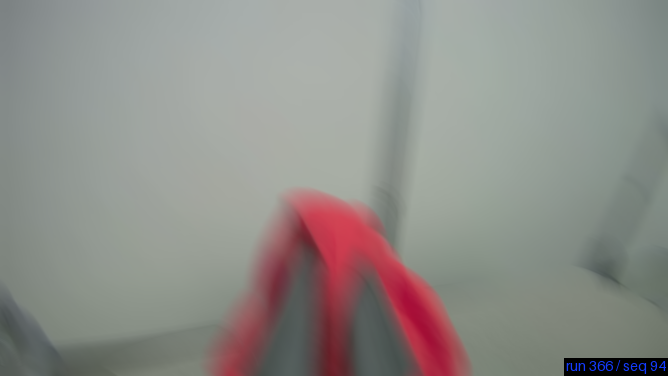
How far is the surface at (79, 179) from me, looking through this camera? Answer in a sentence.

Measured from the camera, the surface at (79, 179) is 19.8 inches away.

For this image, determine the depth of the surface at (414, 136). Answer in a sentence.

From the viewpoint of this photo, the surface at (414, 136) is 26.8 inches away.

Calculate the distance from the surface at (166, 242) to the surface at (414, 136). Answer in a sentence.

As the crow flies, the surface at (166, 242) to the surface at (414, 136) is 26.5 inches.

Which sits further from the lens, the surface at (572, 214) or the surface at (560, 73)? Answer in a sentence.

Checking the surface at (560, 73) against the surface at (572, 214), the farther from the camera turns out to be the surface at (572, 214).

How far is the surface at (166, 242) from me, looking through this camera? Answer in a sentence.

The surface at (166, 242) is at a depth of 23.6 inches.

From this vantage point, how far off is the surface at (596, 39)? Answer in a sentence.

Seen from the camera, the surface at (596, 39) lies at a depth of 27.8 inches.

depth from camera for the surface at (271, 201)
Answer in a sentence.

Seen from the camera, the surface at (271, 201) lies at a depth of 25.0 inches.

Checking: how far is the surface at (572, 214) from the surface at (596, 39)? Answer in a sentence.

The surface at (572, 214) and the surface at (596, 39) are 24.0 inches apart.

